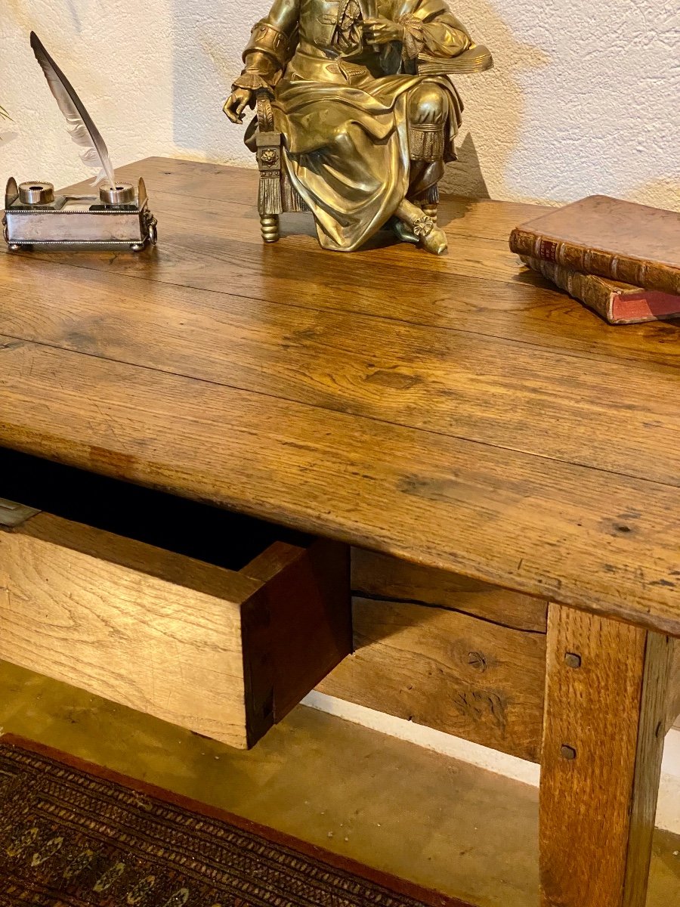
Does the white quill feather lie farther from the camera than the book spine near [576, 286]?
Yes
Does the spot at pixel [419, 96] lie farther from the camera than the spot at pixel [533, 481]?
Yes
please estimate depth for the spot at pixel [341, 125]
2.1m
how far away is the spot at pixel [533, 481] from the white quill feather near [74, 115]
1.1m
